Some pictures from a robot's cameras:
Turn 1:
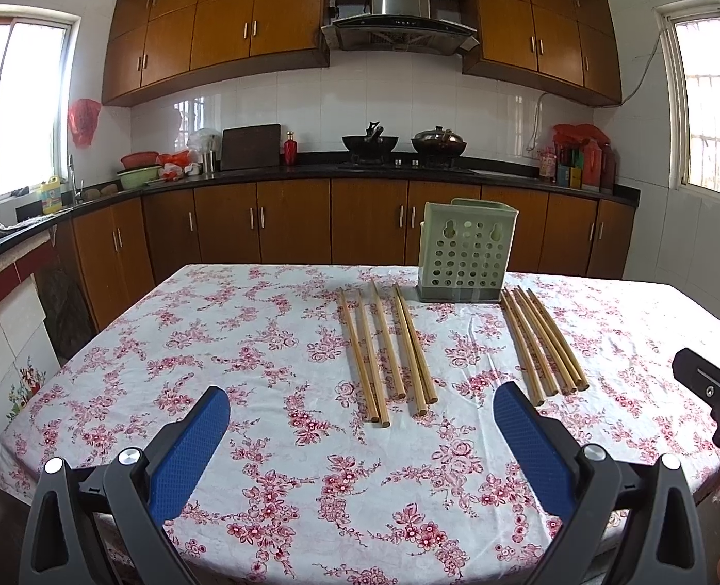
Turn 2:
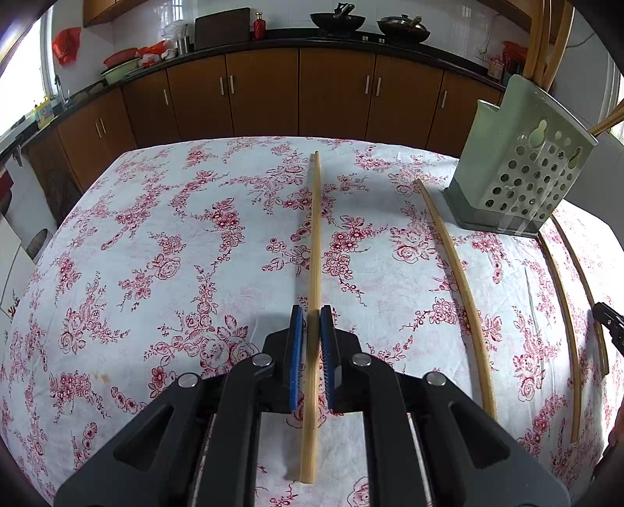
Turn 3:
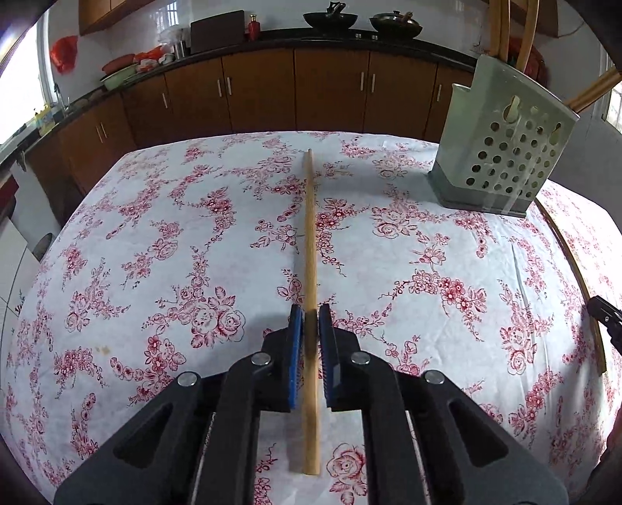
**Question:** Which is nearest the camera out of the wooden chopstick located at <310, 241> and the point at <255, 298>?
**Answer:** The point at <255, 298>

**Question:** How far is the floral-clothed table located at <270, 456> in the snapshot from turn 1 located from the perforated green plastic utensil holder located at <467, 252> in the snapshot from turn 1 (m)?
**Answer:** 0.346 m

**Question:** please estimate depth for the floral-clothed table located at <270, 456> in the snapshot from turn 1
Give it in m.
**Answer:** 0.204 m

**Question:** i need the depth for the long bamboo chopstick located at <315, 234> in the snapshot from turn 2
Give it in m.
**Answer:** 0.167 m

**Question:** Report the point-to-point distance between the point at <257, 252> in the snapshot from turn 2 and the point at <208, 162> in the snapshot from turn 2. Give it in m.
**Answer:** 0.142 m

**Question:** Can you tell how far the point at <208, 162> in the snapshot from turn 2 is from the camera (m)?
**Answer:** 0.229 m

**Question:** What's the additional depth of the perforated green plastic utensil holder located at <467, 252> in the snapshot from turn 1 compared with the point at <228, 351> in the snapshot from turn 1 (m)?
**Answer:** 0.091 m

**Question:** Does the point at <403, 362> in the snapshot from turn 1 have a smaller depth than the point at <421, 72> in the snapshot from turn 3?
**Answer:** Yes

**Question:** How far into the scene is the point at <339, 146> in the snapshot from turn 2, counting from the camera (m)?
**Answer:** 0.248 m

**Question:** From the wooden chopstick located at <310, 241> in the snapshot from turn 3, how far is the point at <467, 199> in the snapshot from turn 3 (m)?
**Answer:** 0.152 m

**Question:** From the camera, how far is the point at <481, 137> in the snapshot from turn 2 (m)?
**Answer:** 0.140 m

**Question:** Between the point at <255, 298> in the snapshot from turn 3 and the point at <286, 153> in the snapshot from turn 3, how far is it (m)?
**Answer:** 0.166 m

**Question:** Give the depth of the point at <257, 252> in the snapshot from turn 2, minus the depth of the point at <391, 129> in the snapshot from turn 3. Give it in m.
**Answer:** -1.021 m

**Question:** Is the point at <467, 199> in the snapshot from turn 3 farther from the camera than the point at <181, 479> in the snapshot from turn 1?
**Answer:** Yes

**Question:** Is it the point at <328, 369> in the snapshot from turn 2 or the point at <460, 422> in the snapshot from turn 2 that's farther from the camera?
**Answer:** The point at <328, 369> in the snapshot from turn 2

